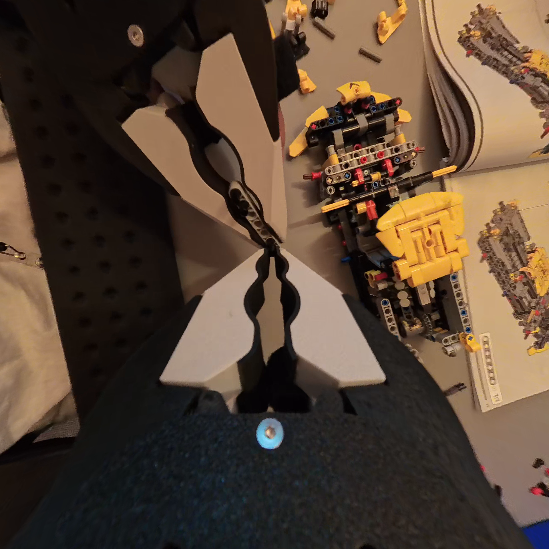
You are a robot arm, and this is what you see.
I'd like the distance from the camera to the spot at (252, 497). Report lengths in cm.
About 4.1 centimeters
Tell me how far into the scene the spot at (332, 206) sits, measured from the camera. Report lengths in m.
About 0.186 meters
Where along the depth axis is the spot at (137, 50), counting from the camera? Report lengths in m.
About 0.089 meters
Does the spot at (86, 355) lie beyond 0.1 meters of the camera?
Yes
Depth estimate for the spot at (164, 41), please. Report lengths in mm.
About 93 millimeters
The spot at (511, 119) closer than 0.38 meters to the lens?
Yes
